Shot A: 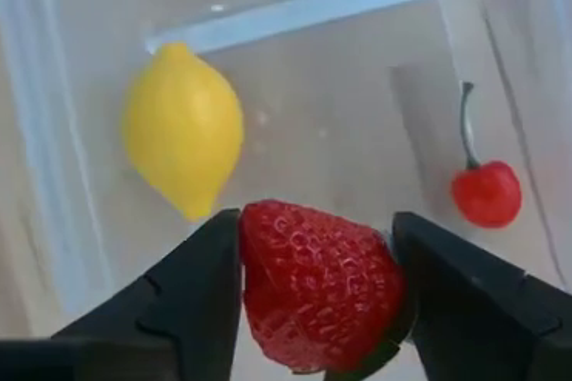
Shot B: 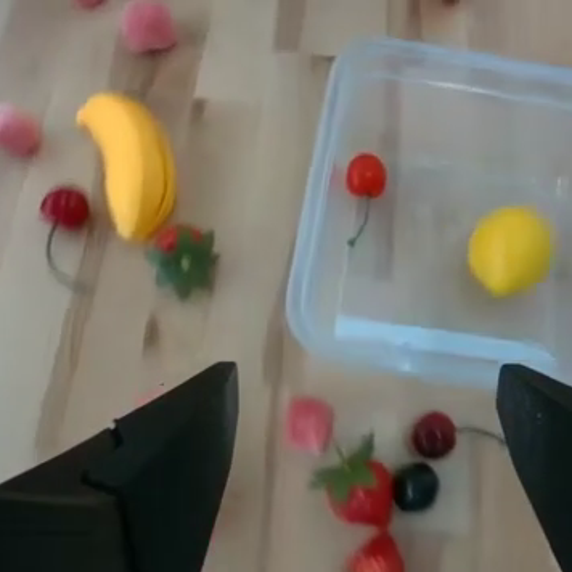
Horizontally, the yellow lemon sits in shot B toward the right.
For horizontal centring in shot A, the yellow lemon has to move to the right.
